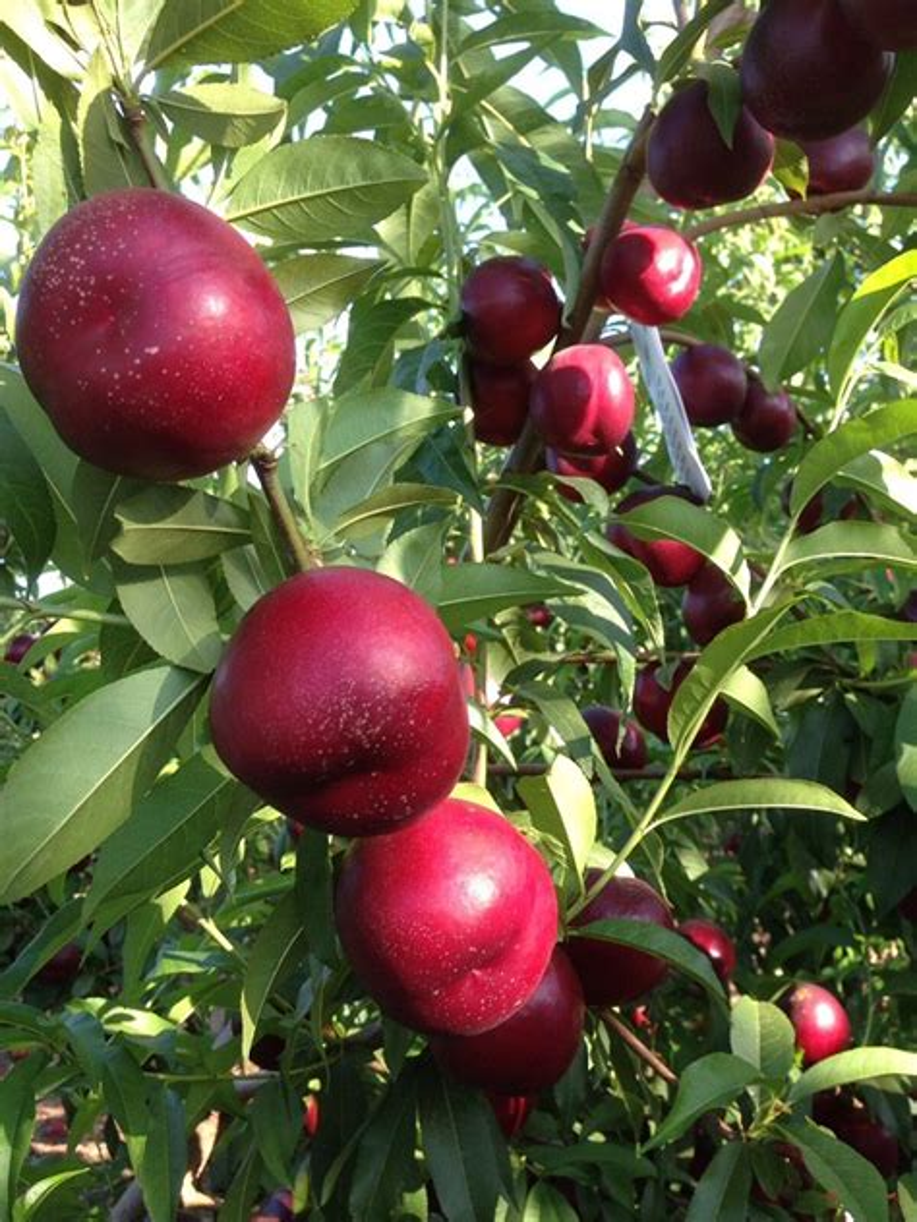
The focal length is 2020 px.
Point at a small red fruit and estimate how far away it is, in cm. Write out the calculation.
Location: (341, 702)
Edge pixels: (283, 582), (401, 822)
Size in the image = √((401 - 283)² + (822 - 582)²) = 267 px
Real size ≈ 7.5 cm
Depth = focal length × real size / size in the image = 2020 × 7.5 / 267 = 56.7 cm
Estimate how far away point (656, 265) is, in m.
0.803
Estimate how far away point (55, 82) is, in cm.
57.6
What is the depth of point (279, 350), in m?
0.551
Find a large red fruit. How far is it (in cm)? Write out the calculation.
Location: (155, 335)
Edge pixels: (78, 207), (229, 459)
Size in the image = √((229 - 78)² + (459 - 207)²) = 294 px
Real size ≈ 7.8 cm
Depth = focal length × real size / size in the image = 2020 × 7.8 / 294 = 53.6 cm
